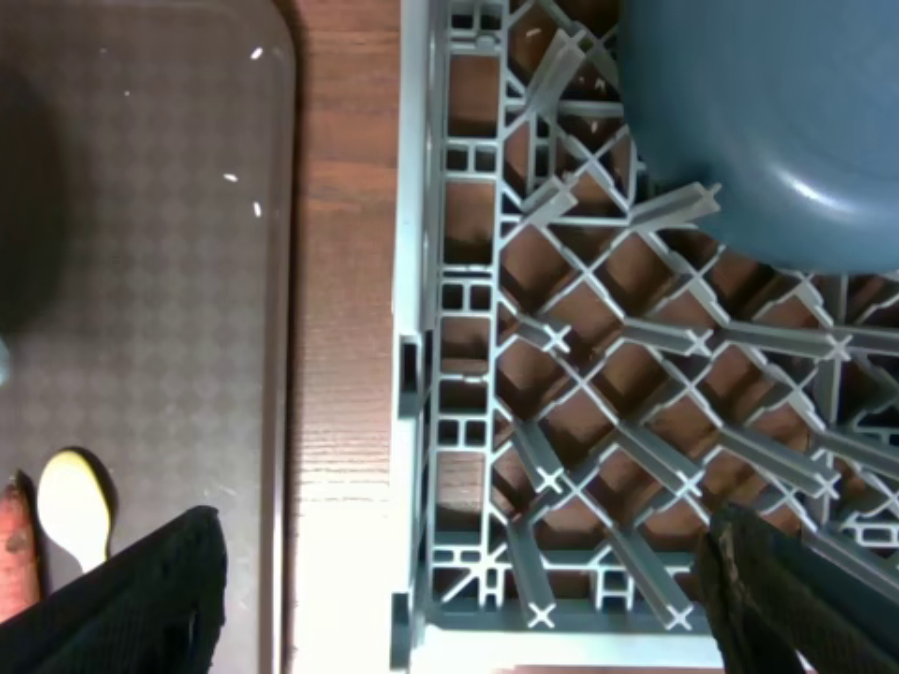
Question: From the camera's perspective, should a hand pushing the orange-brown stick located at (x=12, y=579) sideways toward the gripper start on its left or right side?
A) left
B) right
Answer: A

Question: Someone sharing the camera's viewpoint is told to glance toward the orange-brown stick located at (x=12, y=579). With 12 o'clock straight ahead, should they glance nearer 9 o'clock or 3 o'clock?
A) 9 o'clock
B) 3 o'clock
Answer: A

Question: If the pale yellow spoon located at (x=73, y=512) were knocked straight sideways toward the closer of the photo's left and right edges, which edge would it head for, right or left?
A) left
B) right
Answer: A

